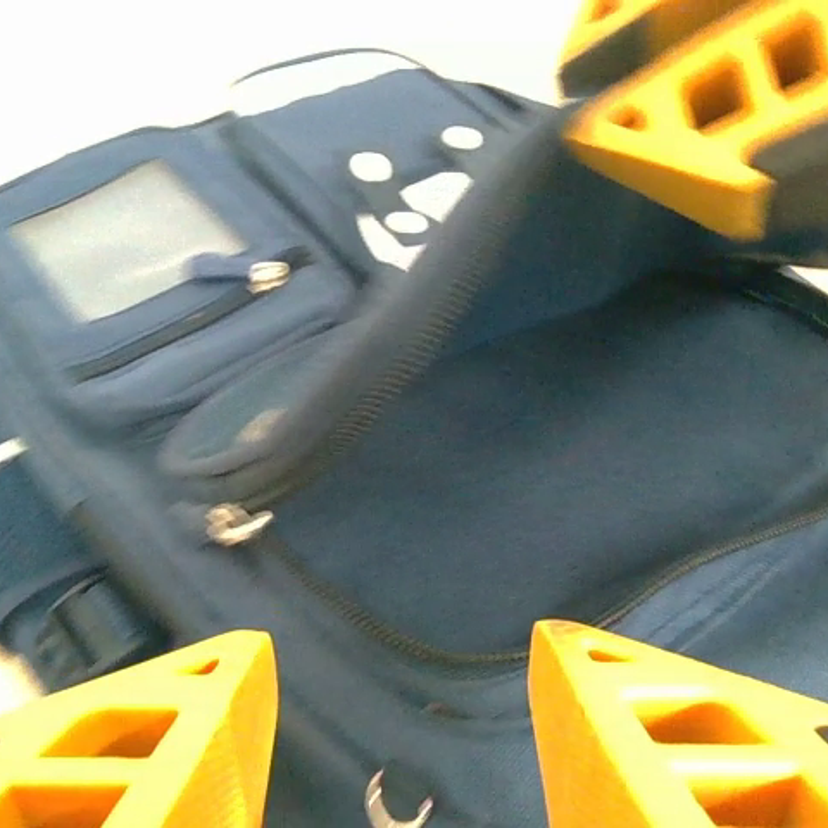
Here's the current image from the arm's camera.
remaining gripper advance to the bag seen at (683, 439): 13 centimetres.
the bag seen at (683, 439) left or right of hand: Right.
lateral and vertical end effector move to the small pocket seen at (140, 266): Left 11 centimetres and up 0 centimetres.
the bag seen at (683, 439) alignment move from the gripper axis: Right 10 centimetres and down 4 centimetres.
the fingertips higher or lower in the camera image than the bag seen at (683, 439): Lower.
